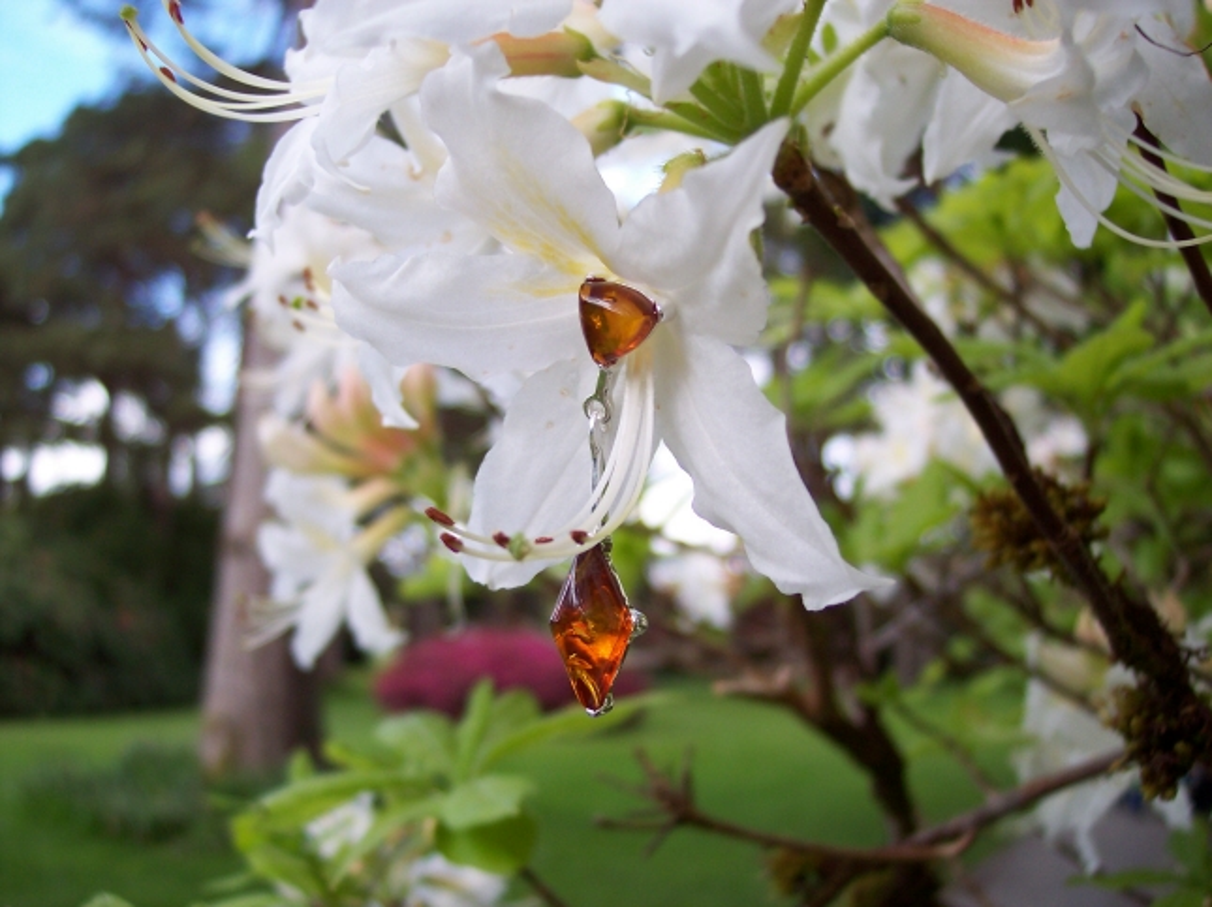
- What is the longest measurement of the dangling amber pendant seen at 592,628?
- 2.0 centimeters
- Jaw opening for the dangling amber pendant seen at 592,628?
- 1.1 centimeters
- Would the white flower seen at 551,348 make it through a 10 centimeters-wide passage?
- Yes
